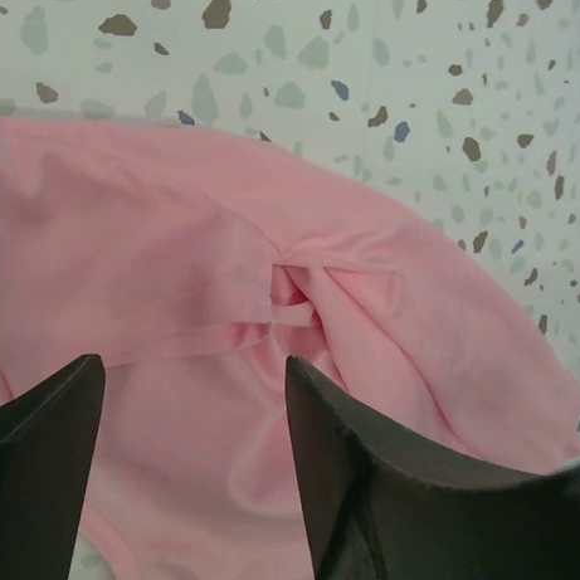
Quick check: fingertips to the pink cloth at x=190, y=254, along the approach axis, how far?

About 9.0 centimeters

